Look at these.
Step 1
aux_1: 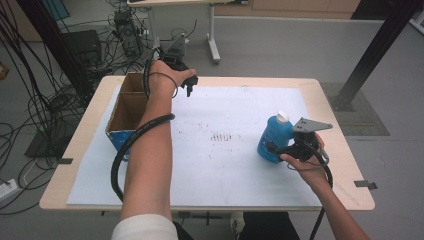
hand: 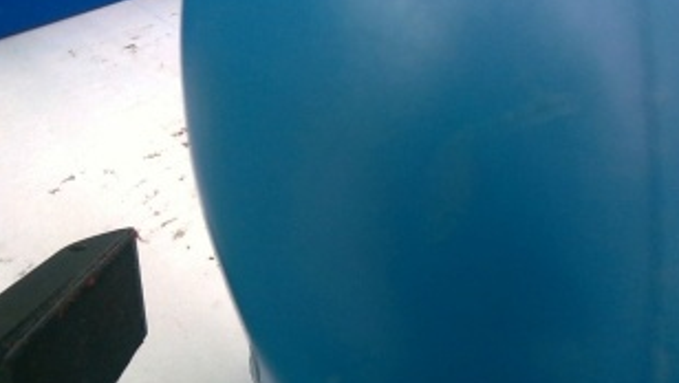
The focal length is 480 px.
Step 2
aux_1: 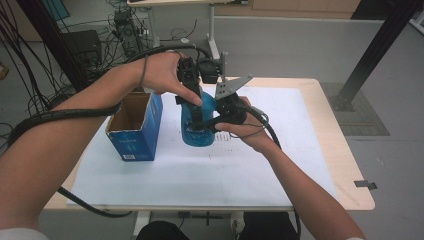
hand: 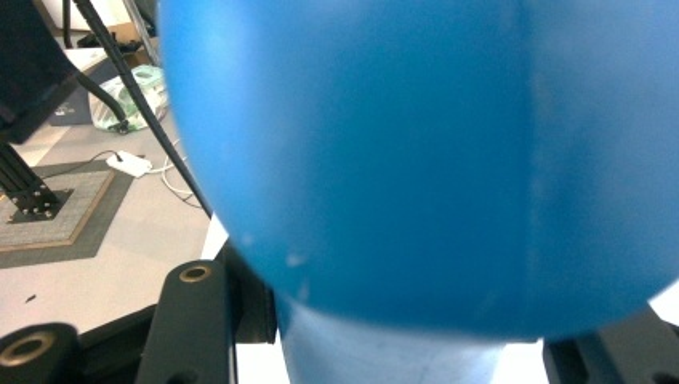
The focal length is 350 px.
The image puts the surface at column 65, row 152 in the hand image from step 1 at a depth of 10.5 in.
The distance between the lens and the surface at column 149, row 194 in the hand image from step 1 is 9.7 in.
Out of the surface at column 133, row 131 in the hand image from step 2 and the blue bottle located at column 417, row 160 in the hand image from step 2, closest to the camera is the blue bottle located at column 417, row 160 in the hand image from step 2.
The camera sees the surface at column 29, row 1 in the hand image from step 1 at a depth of 14.0 in.
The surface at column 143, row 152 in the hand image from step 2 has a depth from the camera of 66.5 in.
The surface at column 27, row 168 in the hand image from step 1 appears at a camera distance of 10.1 in.
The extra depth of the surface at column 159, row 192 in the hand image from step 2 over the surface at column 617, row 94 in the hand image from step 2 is 57.1 in.
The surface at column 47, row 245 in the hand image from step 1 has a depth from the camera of 8.6 in.
